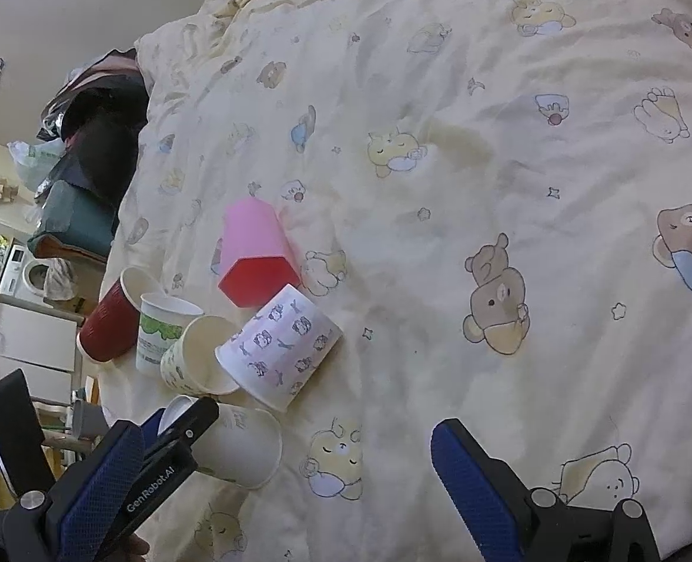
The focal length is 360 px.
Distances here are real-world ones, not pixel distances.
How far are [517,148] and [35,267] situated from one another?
3.209m

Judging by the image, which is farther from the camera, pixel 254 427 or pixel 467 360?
pixel 254 427

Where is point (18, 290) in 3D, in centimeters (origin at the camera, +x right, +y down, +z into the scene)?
(-242.8, -0.7, 189.9)

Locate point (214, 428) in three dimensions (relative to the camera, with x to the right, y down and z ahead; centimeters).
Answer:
(-8.9, 10.2, 22.3)

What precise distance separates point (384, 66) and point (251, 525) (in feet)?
1.434

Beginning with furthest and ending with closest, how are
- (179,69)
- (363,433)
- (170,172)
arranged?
(179,69) > (170,172) > (363,433)

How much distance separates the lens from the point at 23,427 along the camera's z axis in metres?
0.110

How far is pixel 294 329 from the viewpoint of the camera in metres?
0.230

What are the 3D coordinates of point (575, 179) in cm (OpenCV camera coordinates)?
(14.8, -6.7, 19.0)

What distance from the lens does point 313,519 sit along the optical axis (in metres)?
0.208

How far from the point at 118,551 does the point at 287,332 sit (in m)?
0.173

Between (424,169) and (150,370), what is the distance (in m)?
0.332

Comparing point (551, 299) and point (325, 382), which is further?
point (325, 382)

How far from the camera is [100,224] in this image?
632 mm

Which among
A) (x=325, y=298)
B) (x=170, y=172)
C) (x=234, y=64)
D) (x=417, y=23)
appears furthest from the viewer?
(x=234, y=64)

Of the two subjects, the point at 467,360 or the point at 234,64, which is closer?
the point at 467,360

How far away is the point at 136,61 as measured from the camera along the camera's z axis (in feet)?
3.196

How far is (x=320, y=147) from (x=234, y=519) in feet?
1.164

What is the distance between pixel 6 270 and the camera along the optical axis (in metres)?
1.878

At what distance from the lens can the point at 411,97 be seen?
29.4 centimetres

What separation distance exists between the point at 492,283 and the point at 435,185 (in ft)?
0.291

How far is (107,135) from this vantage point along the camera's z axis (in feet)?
2.646

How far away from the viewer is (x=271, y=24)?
0.574 m
